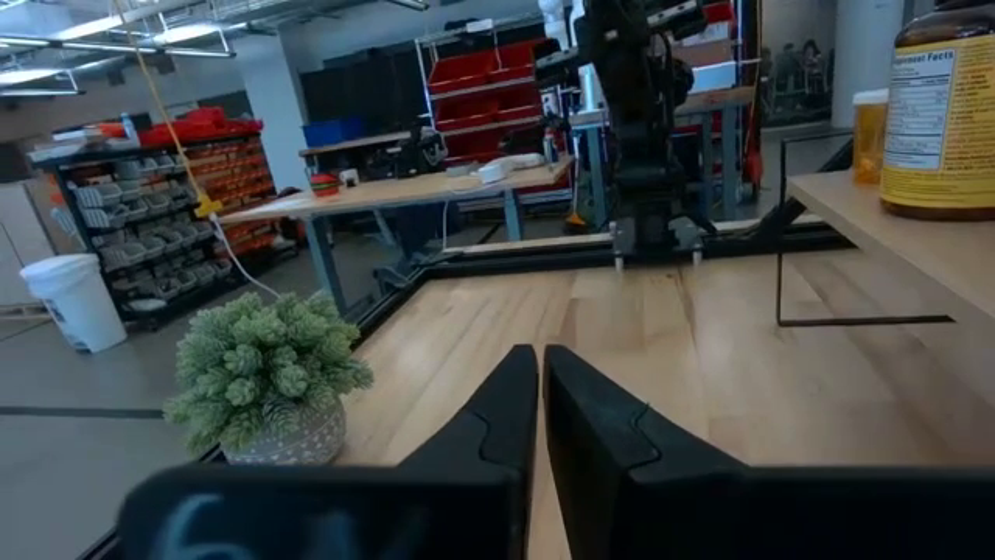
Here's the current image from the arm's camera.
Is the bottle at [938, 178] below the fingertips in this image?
no

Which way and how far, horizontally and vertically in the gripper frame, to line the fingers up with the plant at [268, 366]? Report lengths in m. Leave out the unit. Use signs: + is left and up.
(0.178, -0.122)

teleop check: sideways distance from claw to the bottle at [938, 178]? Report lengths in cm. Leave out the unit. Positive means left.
-24.2

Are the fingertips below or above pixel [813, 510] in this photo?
above

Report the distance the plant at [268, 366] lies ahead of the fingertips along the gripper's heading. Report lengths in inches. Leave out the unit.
8.7

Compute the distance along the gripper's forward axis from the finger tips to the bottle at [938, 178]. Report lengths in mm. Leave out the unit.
196

